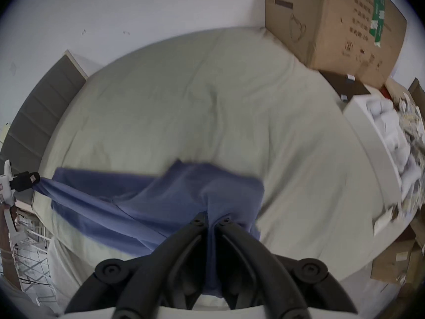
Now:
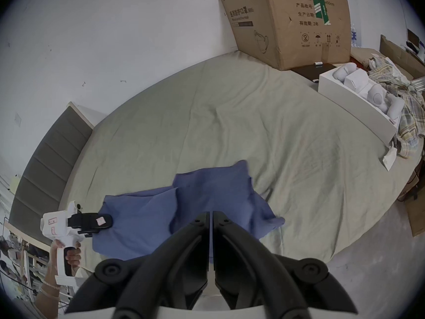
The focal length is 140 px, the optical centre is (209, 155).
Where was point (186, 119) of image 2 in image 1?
[180, 95]
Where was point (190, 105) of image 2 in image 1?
[190, 78]
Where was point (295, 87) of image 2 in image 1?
[318, 96]
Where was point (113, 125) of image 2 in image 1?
[105, 81]
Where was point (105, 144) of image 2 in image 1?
[91, 103]
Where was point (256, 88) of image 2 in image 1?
[273, 81]
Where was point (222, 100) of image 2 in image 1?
[228, 83]
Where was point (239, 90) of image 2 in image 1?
[253, 77]
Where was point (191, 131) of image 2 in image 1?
[180, 114]
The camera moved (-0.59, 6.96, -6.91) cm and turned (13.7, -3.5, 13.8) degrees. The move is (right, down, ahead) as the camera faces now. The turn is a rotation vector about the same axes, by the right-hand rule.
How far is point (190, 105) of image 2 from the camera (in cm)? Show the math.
Match in image 1: (190, 78)
Lens distortion: too large to triangulate
Estimated depth ≈ 51.1 cm
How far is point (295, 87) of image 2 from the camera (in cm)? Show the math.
Match in image 1: (318, 96)
Lens distortion: too large to triangulate
Estimated depth ≈ 38.5 cm
